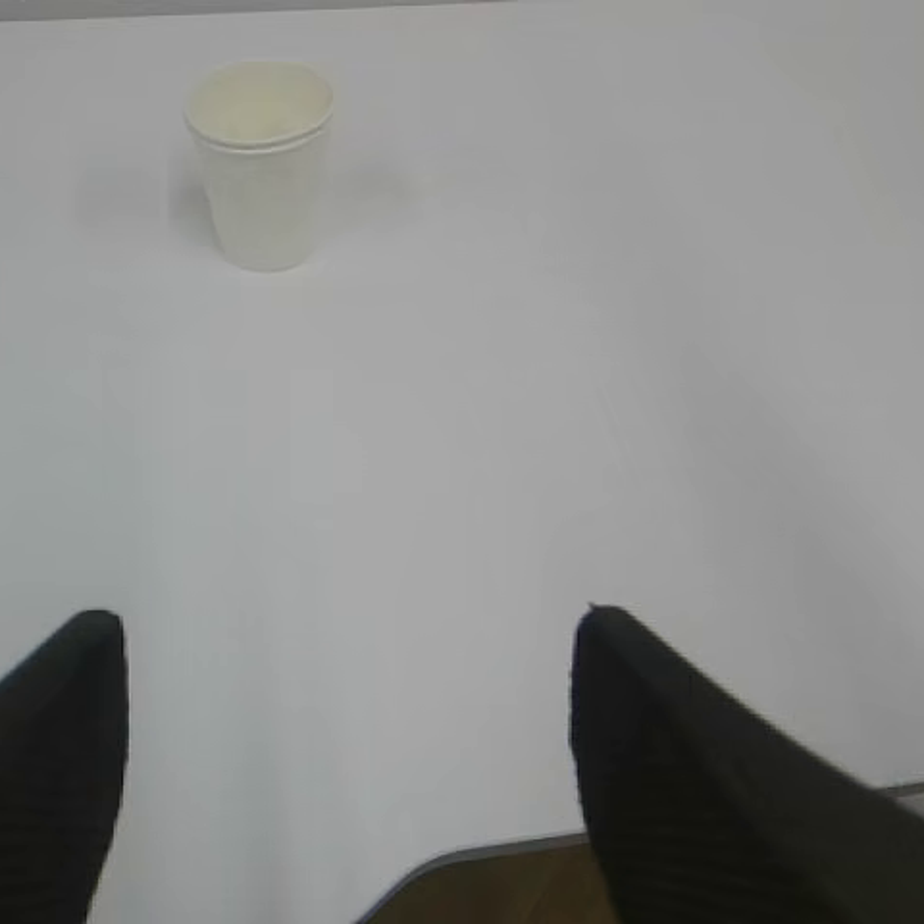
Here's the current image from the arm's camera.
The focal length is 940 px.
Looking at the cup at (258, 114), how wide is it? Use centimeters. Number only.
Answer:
5.8
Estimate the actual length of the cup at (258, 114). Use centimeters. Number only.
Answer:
10.4
